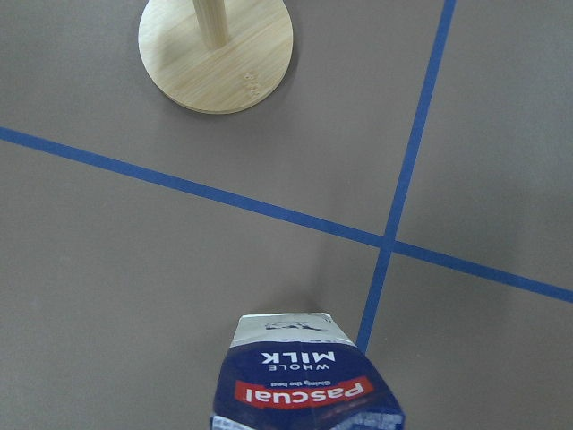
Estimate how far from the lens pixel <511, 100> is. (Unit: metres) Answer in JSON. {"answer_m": 0.371}
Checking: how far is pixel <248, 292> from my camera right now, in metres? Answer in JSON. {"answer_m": 0.345}
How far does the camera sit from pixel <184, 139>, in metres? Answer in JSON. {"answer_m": 0.352}
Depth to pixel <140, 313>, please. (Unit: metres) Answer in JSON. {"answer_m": 0.339}
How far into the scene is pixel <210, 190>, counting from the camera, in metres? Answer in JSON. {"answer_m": 0.350}
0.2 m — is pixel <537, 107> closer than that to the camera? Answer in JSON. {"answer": false}
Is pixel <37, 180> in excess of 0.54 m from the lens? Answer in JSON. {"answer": false}
